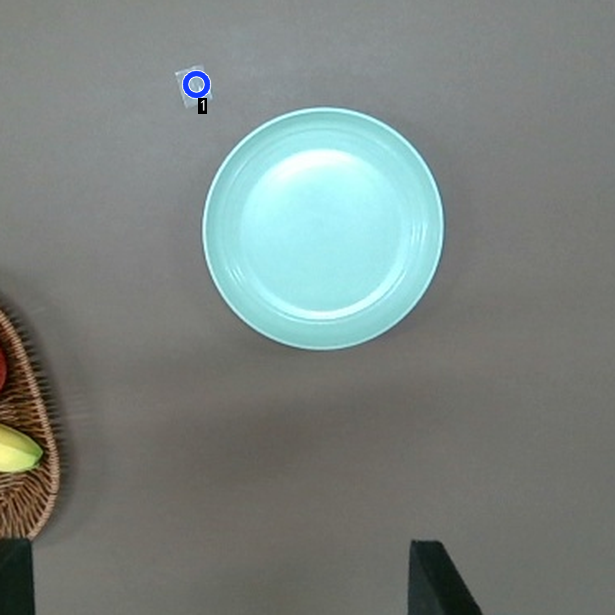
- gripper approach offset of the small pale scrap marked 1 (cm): 38.0
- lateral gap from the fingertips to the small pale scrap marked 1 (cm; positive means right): -4.5
